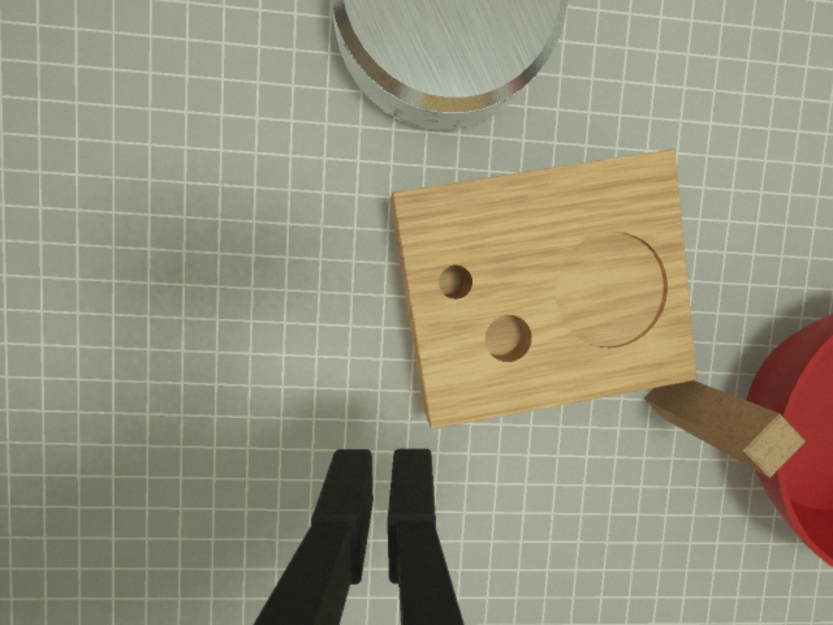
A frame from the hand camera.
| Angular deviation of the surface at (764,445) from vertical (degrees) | 89 |
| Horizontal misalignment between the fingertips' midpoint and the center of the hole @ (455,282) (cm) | 5.8 |
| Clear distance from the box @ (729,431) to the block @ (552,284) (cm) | 0.5 |
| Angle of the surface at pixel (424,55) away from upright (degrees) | 90 |
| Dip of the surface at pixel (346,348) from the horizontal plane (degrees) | 0 |
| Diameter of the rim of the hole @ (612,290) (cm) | 4.6 |
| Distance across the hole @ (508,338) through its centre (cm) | 1.9 |
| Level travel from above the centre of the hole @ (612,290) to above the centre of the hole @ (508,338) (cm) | 4.5 |
